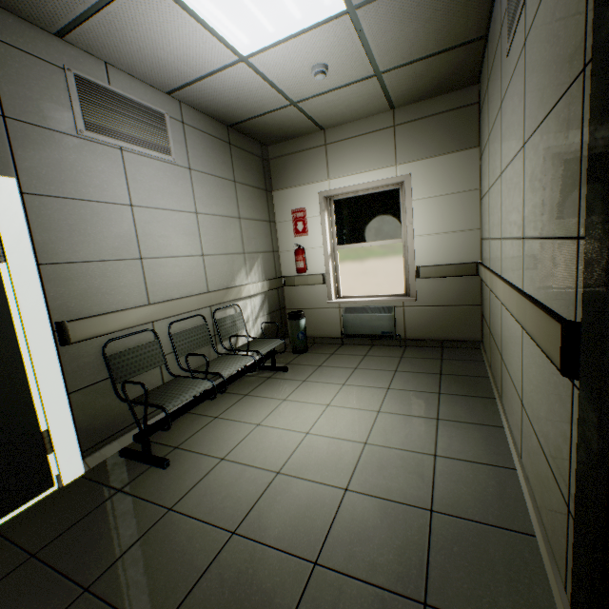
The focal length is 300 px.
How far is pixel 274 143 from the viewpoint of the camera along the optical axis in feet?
15.8

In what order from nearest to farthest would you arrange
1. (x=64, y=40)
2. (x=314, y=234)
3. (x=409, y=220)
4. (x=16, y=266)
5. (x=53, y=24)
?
(x=16, y=266), (x=53, y=24), (x=64, y=40), (x=409, y=220), (x=314, y=234)

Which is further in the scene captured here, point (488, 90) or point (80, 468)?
point (488, 90)

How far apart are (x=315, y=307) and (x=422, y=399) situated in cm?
251

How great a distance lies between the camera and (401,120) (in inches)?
161

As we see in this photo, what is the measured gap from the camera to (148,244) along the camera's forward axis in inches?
117

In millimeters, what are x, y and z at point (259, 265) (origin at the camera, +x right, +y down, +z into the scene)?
(-693, -605, 4668)

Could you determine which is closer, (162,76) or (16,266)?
(16,266)

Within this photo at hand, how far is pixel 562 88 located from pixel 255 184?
4.08m

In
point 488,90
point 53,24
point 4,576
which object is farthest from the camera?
point 488,90

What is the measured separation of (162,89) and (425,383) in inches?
162

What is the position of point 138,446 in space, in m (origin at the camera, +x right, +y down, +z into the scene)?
(-1.45, 1.24, 2.65)

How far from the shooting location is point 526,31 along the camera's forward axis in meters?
1.50

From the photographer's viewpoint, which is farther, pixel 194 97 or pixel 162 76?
pixel 194 97

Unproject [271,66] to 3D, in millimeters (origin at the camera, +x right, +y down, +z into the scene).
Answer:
(-312, -2263, 2891)

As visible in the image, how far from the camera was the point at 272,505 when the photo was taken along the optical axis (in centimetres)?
187

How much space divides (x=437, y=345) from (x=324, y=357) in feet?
5.37

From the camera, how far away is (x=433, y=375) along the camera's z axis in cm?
348

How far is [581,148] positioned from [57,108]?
319cm

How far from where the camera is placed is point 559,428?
1195mm

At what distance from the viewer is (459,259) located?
4086 millimetres

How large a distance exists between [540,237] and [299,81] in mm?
2951

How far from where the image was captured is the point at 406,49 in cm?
284
